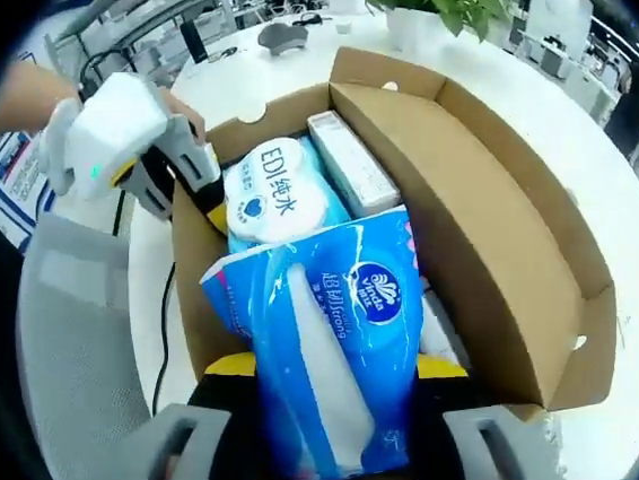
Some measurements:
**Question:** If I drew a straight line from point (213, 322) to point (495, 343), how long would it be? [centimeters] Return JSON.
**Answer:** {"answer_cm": 16.5}

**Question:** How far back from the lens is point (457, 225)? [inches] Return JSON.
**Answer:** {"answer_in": 4.1}

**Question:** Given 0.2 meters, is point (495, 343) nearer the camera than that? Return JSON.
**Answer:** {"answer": true}

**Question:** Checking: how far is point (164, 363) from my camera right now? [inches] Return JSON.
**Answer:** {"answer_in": 7.1}

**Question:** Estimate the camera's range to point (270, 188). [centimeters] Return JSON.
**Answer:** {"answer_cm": 17.0}

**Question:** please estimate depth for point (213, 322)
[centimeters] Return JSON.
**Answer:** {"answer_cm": 13.1}

